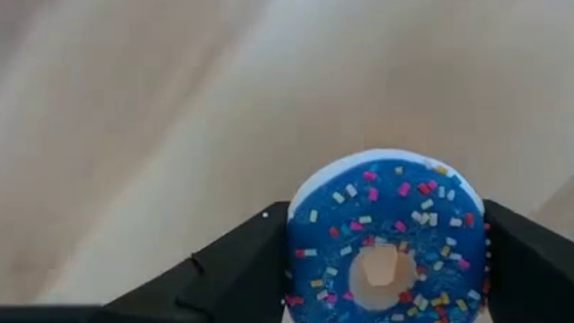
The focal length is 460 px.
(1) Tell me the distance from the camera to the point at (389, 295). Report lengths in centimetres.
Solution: Looks like 9.1 centimeters.
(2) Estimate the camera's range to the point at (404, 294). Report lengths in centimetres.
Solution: Depth: 9.1 centimeters.
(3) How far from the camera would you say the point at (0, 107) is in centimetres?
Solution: It's roughly 13.2 centimeters from the lens.
